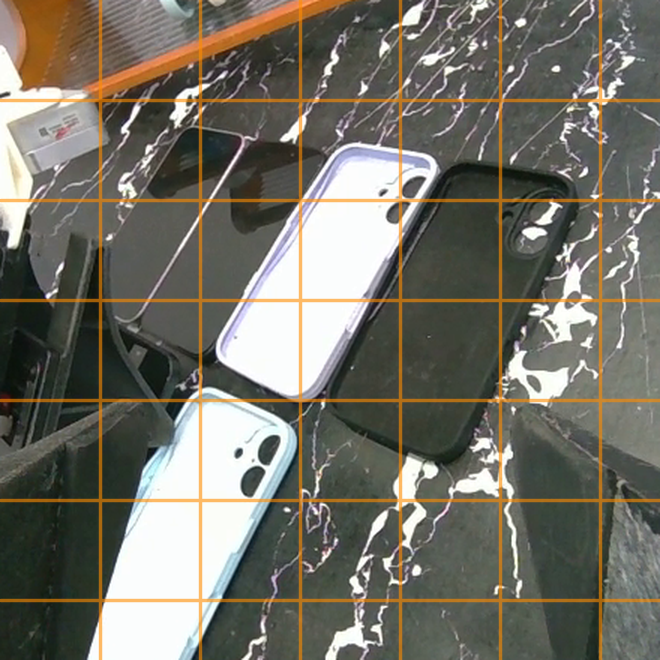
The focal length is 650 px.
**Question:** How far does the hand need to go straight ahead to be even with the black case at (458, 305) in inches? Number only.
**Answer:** 5.2

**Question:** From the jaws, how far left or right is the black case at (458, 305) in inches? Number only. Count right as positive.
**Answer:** 2.2

